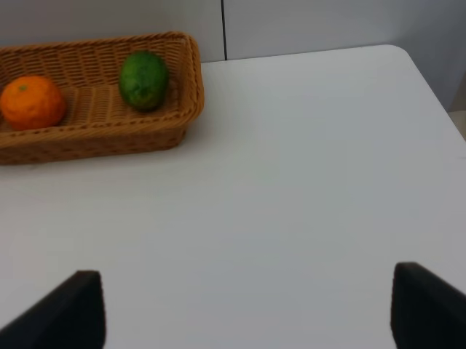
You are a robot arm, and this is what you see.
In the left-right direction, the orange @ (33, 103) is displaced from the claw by 21.9 centimeters to the left.
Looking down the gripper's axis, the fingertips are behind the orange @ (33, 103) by 37.7 centimeters.
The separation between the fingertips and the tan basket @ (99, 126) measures 36.3 centimeters.
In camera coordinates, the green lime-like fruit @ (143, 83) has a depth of 49.1 centimeters.
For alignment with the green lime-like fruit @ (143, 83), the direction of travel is left.
